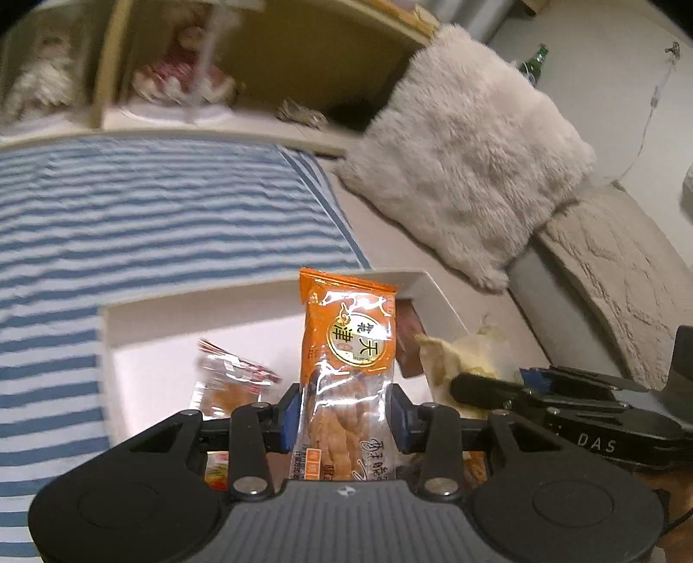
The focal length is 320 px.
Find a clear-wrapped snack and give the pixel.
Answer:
(230, 386)

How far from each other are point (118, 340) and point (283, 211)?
24.8 centimetres

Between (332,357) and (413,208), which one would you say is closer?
(332,357)

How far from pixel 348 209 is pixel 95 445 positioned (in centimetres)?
45.3

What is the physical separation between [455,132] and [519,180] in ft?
0.422

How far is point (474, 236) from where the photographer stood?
48.9 centimetres

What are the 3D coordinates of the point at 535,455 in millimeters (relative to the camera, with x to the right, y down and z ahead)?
(45, 33, 63)

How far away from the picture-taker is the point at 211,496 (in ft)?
0.176

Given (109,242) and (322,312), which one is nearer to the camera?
(322,312)

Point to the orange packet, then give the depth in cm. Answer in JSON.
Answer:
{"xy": [351, 347], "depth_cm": 15.3}

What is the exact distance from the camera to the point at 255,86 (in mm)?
579

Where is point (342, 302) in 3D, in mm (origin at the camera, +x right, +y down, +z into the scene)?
(-2, -7, 165)

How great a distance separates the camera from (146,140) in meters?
0.343

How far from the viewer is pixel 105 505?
4.3 cm

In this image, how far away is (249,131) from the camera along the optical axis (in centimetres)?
45.2

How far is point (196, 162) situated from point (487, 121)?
0.423 meters

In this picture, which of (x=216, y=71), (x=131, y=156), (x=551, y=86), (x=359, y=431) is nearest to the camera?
(x=359, y=431)

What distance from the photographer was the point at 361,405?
5.48 inches

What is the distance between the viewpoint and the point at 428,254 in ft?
1.737
